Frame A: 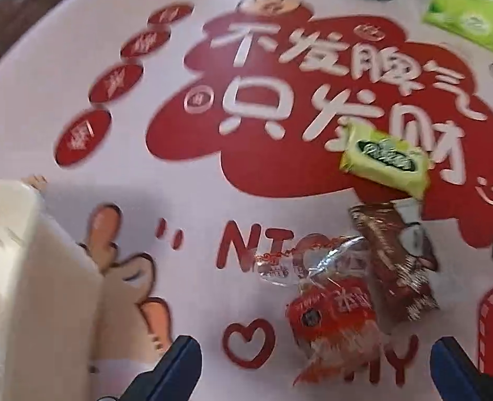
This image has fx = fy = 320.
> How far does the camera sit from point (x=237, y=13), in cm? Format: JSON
{"estimate_cm": 32.8}
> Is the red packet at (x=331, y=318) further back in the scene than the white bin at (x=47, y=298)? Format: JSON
{"estimate": true}
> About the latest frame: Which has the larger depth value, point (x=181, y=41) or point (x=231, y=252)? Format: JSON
{"estimate": "point (x=181, y=41)"}
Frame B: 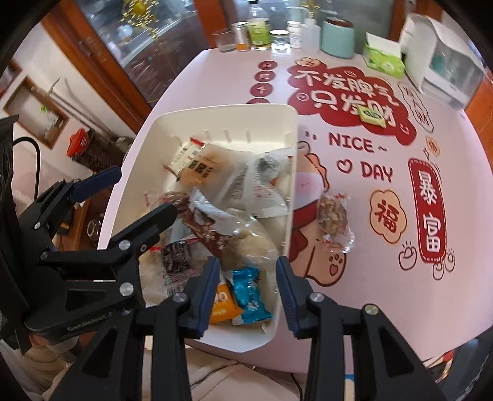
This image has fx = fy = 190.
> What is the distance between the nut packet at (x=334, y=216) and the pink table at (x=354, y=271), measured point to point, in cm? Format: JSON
{"estimate_cm": 8.7}
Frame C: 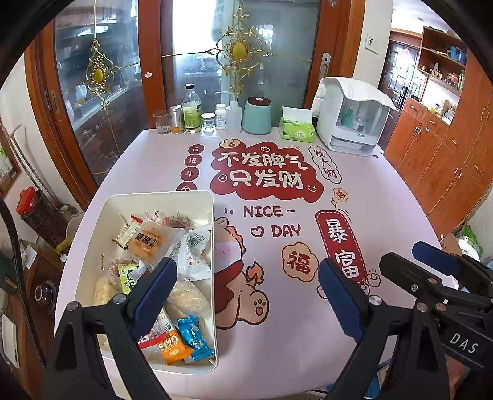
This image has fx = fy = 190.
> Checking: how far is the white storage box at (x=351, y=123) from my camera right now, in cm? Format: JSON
{"estimate_cm": 55.9}
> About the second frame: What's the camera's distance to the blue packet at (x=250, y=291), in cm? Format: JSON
{"estimate_cm": 20.9}
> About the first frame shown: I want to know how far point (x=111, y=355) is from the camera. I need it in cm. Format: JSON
{"estimate_cm": 16.2}
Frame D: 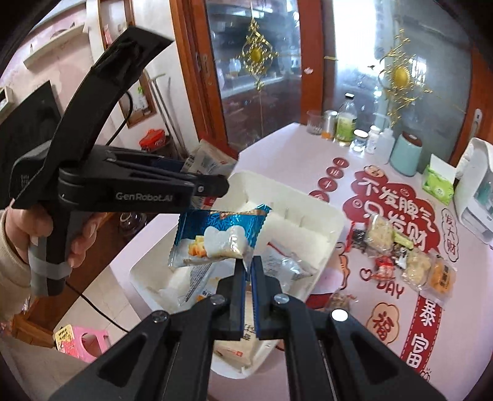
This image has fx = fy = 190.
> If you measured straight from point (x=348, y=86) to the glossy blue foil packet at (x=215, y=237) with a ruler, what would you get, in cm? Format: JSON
{"estimate_cm": 73.3}
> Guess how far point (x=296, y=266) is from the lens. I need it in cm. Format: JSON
{"estimate_cm": 26.7}
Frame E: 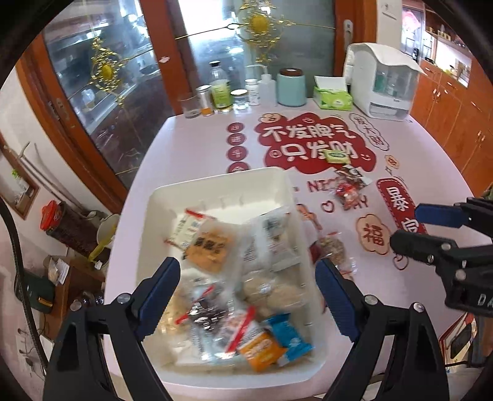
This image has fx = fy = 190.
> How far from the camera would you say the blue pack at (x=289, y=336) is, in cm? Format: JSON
{"estimate_cm": 19.9}
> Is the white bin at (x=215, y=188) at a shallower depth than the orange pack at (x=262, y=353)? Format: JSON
{"estimate": false}
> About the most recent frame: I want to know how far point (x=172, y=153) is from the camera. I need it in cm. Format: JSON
{"estimate_cm": 51.0}
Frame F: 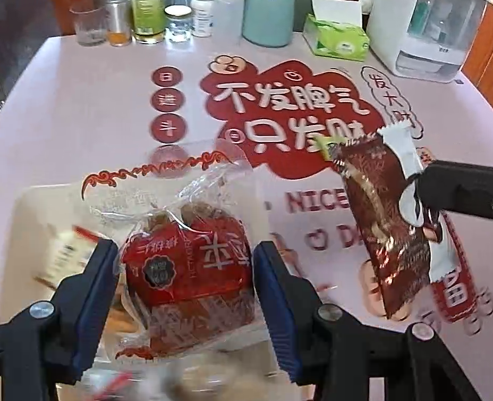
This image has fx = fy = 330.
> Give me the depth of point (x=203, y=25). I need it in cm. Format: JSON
{"estimate_cm": 59.2}
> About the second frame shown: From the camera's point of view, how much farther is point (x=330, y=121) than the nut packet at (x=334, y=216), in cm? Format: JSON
{"estimate_cm": 8.0}
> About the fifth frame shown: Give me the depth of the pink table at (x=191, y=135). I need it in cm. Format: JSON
{"estimate_cm": 55.0}
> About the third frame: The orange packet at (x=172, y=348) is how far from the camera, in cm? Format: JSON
{"estimate_cm": 19.5}
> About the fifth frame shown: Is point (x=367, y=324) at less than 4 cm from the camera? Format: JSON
{"estimate": false}
